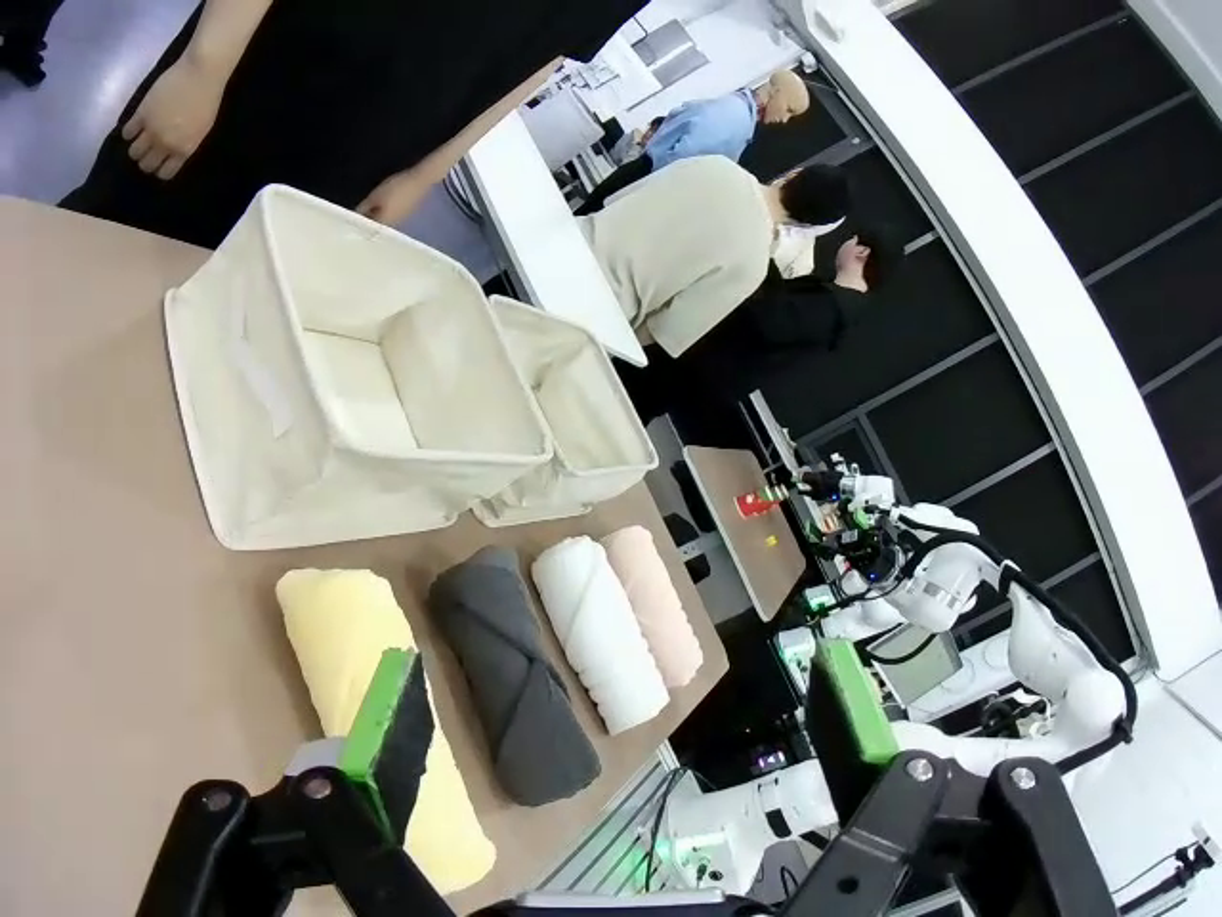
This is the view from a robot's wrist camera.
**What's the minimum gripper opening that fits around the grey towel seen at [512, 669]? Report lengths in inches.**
Around 2.7 inches

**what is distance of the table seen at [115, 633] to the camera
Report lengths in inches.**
Around 12.1 inches

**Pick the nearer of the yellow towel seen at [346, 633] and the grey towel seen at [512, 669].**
The yellow towel

